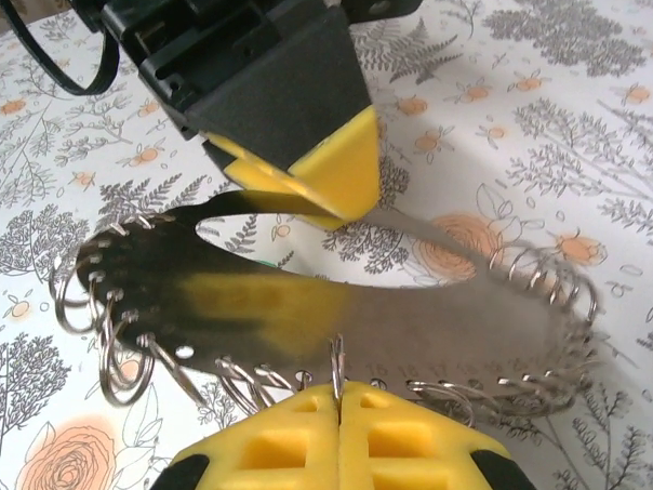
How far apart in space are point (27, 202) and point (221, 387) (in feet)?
0.654

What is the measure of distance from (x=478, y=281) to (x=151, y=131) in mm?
246

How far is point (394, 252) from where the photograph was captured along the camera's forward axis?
0.690ft

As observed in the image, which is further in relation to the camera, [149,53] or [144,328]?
[149,53]

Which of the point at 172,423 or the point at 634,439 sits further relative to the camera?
the point at 172,423

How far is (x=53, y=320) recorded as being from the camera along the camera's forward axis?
0.705 feet

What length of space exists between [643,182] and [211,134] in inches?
8.51

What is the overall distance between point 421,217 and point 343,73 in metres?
0.106

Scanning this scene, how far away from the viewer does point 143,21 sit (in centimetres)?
12.4

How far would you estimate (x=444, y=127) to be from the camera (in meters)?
0.262

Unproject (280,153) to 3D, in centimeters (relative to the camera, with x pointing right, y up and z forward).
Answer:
(-1.4, 2.9, 13.1)

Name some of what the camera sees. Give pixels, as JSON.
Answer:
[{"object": "keyring", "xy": [416, 330]}]

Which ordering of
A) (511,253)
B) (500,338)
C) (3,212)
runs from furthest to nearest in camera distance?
(3,212), (511,253), (500,338)

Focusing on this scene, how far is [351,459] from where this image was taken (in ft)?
0.201

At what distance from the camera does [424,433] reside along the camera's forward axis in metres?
0.070

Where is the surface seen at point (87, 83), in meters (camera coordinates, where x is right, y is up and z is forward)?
(-0.207, 0.139, 0.363)

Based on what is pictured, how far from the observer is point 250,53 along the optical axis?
13.2 cm

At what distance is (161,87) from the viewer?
129 mm
